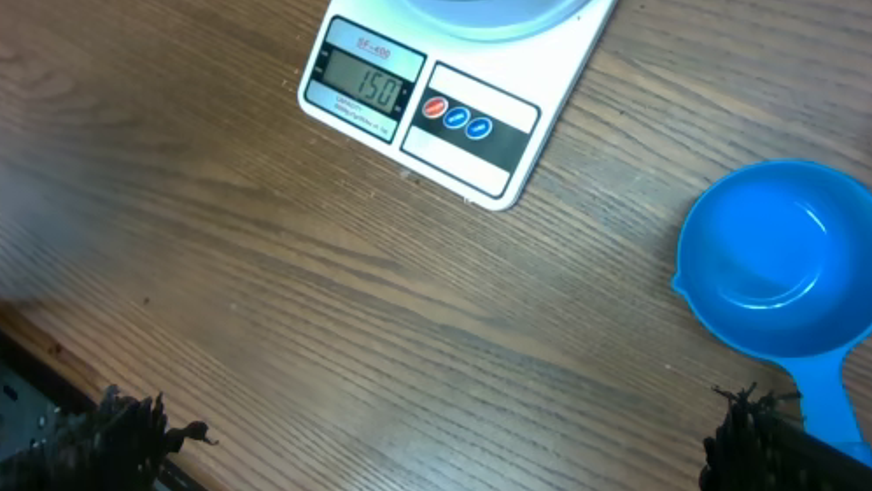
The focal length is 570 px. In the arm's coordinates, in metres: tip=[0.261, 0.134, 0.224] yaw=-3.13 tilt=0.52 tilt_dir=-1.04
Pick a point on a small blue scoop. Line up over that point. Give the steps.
Small blue scoop: at (790, 260)
Going straight down, the gripper lands at: (561, 289)
Gap right in the picture ≈ 0.114 m
Gap up in the picture ≈ 0.019 m
Picture right, in the arm's axes = (cos(yaw), sin(yaw)) = (cos(-3.13), sin(-3.13)) = (-1.000, -0.012)
Picture up, in the arm's axes = (-sin(yaw), cos(yaw)) = (0.012, -1.000)
Move = gap right × picture right + gap up × picture up = 0.114 × (-1.000, -0.012) + 0.019 × (0.012, -1.000) = (-0.114, -0.020) m
New position = tip + move = (0.261, 0.134) + (-0.114, -0.020) = (0.147, 0.114) m
Length of the move = √((-0.114)² + (-0.020)²) = 0.116 m
Lined up before moving (within 0.02 m)? 0.116 ≥ 0.02, so no
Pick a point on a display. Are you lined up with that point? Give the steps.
Display: at (351, 76)
Going straight down, the gripper lands at: (561, 289)
Gap right in the picture ≈ -0.125 m
Gap up in the picture ≈ 0.126 m
Picture right, in the arm's axes = (cos(yaw), sin(yaw)) = (cos(-3.13), sin(-3.13)) = (-1.000, -0.012)
Picture up, in the arm's axes = (-sin(yaw), cos(yaw)) = (0.012, -1.000)
Move = gap right × picture right + gap up × picture up = -0.125 × (-1.000, -0.012) + 0.126 × (0.012, -1.000) = (0.127, -0.124) m
New position = tip + move = (0.261, 0.134) + (0.127, -0.124) = (0.388, 0.010) m
Length of the move = √(0.127² + (-0.124)²) = 0.177 m
Lined up (within 0.02 m)? 0.177 ≥ 0.02, so no
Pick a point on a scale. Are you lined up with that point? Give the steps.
Scale: at (440, 78)
Going straight down, the gripper lands at: (561, 289)
Gap right in the picture ≈ -0.066 m
Gap up in the picture ≈ 0.120 m
Picture right, in the arm's axes = (cos(yaw), sin(yaw)) = (cos(-3.13), sin(-3.13)) = (-1.000, -0.012)
Picture up, in the arm's axes = (-sin(yaw), cos(yaw)) = (0.012, -1.000)
Move = gap right × picture right + gap up × picture up = -0.066 × (-1.000, -0.012) + 0.120 × (0.012, -1.000) = (0.067, -0.119) m
New position = tip + move = (0.261, 0.134) + (0.067, -0.119) = (0.328, 0.015) m
Length of the move = √(0.067² + (-0.119)²) = 0.137 m
Lined up (within 0.02 m)? 0.137 ≥ 0.02, so no
